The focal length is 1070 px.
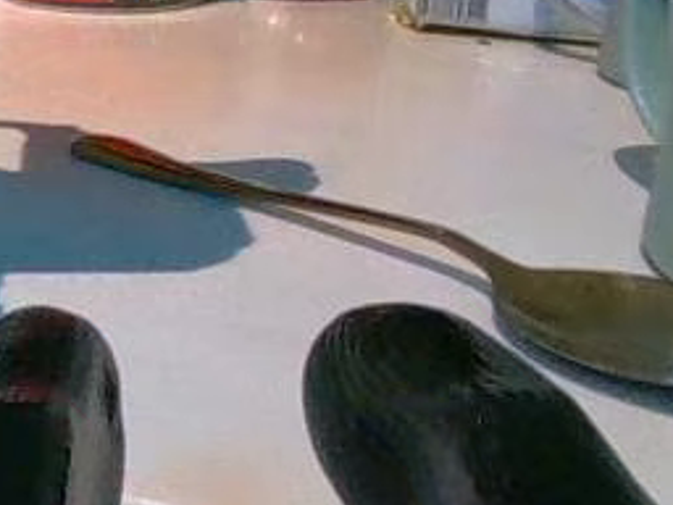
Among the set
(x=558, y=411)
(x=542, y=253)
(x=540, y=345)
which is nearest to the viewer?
(x=558, y=411)

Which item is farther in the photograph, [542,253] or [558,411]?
[542,253]

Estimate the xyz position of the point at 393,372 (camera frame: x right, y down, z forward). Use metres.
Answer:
(0.004, 0.010, 0.092)

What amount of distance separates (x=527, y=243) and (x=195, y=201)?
7.6cm

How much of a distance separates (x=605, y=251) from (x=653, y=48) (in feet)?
0.211

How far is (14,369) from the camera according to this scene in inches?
3.43

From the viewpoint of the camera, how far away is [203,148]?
0.965 ft

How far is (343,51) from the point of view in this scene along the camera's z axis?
43.7cm

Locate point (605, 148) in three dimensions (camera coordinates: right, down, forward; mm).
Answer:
(74, -29, 321)

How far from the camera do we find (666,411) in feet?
0.582

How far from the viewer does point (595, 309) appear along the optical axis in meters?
0.201

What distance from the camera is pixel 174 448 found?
0.503 ft

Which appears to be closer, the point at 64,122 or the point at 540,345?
the point at 540,345

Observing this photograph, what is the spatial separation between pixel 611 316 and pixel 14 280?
11.1 centimetres

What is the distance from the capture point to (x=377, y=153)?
0.302 m

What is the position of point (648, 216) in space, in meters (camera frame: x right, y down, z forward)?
(0.063, -0.007, 0.236)

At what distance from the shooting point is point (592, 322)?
0.645 feet

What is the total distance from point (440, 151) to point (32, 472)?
0.244 meters

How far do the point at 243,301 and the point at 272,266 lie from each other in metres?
0.018

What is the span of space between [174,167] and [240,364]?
0.328 feet

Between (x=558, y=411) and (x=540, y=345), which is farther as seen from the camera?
(x=540, y=345)

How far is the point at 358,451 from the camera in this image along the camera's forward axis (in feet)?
0.311

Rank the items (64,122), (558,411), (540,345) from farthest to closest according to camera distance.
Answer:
(64,122)
(540,345)
(558,411)
